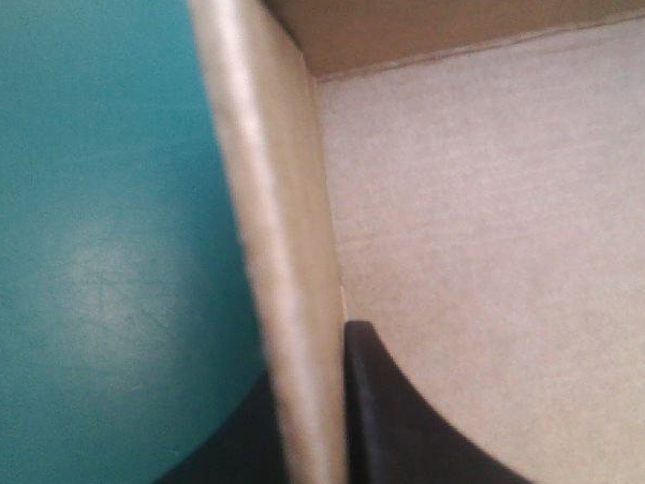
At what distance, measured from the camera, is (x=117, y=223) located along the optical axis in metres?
0.158

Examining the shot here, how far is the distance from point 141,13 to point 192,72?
2.1cm

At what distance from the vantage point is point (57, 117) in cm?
15.2

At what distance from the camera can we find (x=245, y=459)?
0.227 feet

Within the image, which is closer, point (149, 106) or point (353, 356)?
point (353, 356)

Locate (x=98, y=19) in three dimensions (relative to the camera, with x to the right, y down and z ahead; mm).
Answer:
(-62, -62, 146)

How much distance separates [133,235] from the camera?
0.519ft

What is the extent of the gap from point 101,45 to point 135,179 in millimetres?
38

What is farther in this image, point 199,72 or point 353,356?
point 199,72

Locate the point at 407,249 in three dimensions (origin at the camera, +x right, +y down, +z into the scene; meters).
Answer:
(0.026, 0.002, 0.162)

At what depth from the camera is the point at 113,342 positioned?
0.165 metres

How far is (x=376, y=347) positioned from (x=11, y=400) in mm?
131

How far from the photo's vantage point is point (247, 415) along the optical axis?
0.081 meters

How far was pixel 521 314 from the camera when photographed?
0.530 ft

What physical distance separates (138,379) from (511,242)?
0.121 m

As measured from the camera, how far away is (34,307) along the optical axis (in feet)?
0.539

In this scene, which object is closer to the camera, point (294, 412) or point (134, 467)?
point (294, 412)

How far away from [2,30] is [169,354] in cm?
10.4

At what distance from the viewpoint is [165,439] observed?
171 mm

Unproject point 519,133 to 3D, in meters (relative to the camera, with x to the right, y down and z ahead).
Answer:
(0.059, -0.032, 0.158)

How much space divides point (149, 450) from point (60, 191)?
0.278 ft
